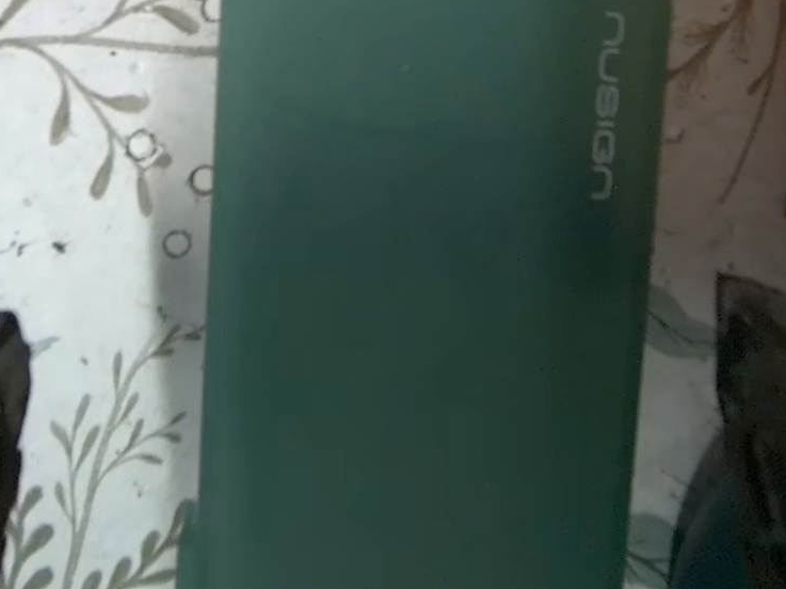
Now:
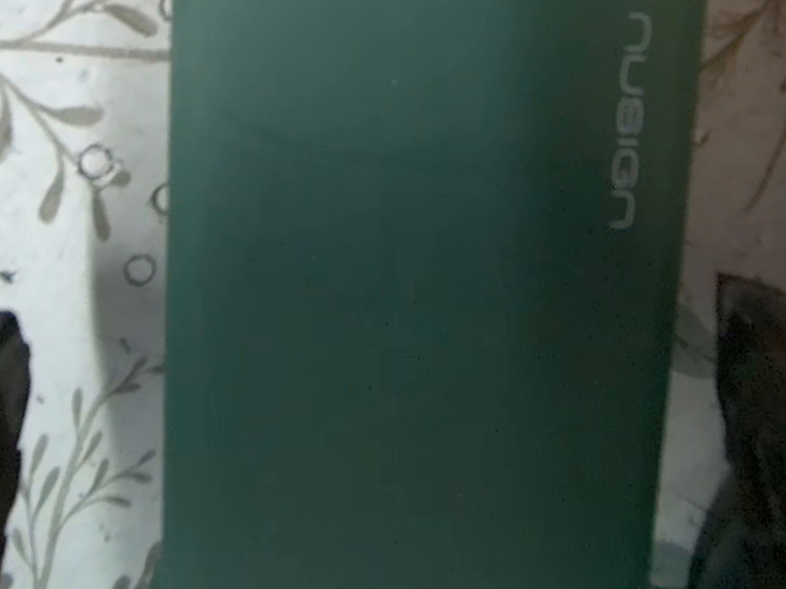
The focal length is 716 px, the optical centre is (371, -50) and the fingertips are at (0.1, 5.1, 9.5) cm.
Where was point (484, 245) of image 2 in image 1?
[483, 214]
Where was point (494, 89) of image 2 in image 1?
[491, 76]
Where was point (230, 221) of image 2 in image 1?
[265, 193]
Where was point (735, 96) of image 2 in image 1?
[707, 98]
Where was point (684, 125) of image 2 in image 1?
[653, 112]
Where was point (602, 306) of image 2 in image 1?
[585, 271]
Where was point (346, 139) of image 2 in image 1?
[364, 117]
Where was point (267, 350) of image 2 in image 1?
[296, 304]
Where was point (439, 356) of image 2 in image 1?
[444, 315]
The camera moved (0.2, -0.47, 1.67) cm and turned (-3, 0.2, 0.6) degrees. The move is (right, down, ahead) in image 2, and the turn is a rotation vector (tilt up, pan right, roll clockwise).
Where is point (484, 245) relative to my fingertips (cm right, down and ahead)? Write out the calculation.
Match in image 1: (483, 214)
Lens distortion: small
Corrected for the turn = (483, 214) rotated by (3, -0.2, -0.6) degrees = (481, 171)
Parallax in y = 171 - 245 = -74 px
Pixels from centre = 171 - (-50) = 221 px
Depth = (focal length * move down - pixels from centre * move ahead) / parallax = (716 * (-0.47) - 221 * 1.67) / (-74) = (-336.52 - 369.07) / (-74) = -705.59 / (-74) = 9.5 cm
Right of the camera ≈ 1.5 cm
Down from the camera ≈ 3.7 cm
Offset = (right, down, depth) - fingertips = (1.5, 3.7, 9.5) - (0.1, 5.1, 9.5) = (1.4, -1.4, 0.0) cm
Between the fingers? maybe
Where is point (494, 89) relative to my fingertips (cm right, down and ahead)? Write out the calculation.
Match in image 1: (491, 76)
Lens distortion: small
Corrected for the turn = (491, 76) rotated by (3, -0.2, -0.6) degrees = (489, 36)
Parallax in y = 36 - 89 = -53 px
Pixels from centre = 36 - (-50) = 86 px
Depth = (focal length * move down - pixels from centre * move ahead) / parallax = (716 * (-0.47) - 86 * 1.67) / (-53) = (-336.52 - 143.62) / (-53) = -480.14 / (-53) = 9.1 cm
Right of the camera ≈ 1.6 cm
Down from the camera ≈ 1.6 cm
Offset = (right, down, depth) - fingertips = (1.6, 1.6, 9.1) - (0.1, 5.1, 9.5) = (1.5, -3.5, -0.4) cm
Between the fingers? no
